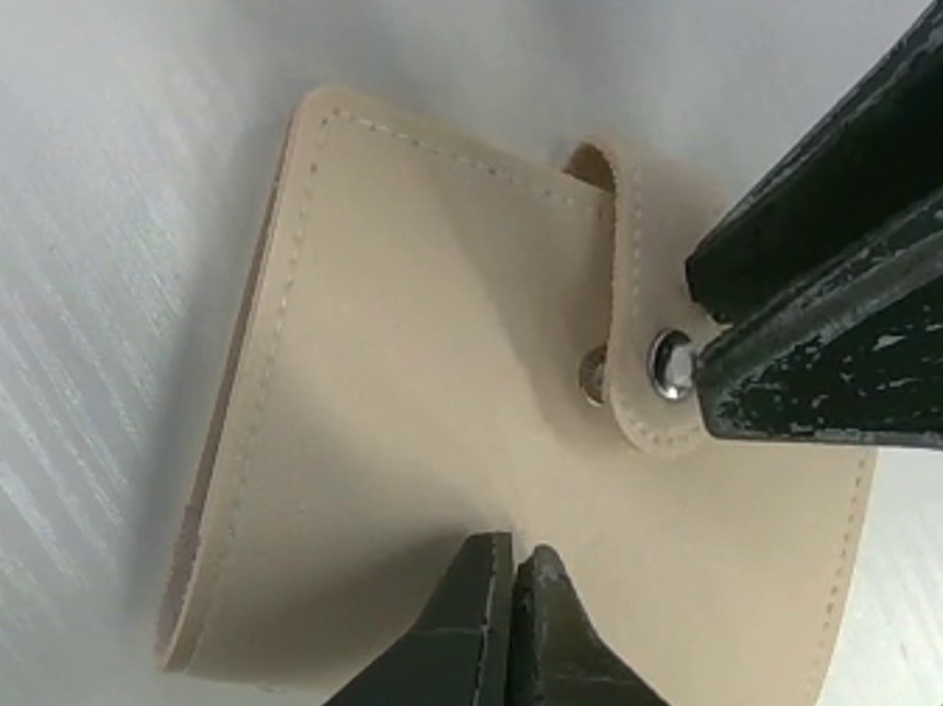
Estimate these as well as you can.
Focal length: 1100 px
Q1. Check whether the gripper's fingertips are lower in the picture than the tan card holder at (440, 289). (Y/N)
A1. Y

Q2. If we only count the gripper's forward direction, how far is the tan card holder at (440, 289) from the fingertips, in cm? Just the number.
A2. 2.5

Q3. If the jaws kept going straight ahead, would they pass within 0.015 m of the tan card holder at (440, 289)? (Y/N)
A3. N

